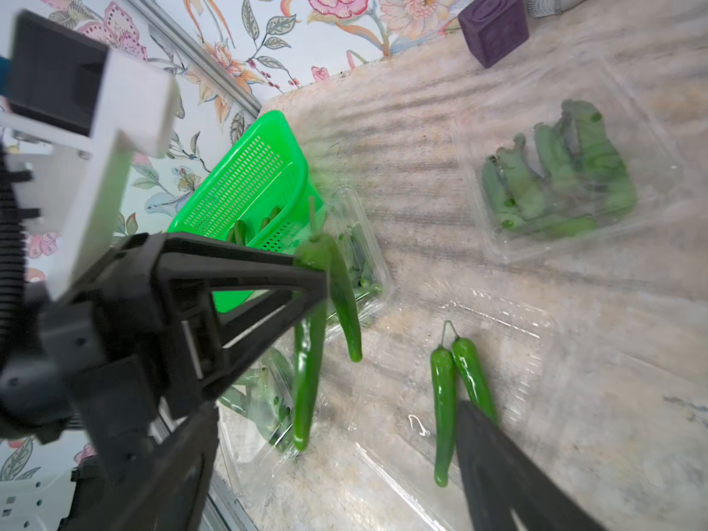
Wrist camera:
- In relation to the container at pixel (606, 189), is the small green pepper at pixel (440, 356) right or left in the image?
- Left.
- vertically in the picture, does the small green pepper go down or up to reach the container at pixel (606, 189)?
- Up.
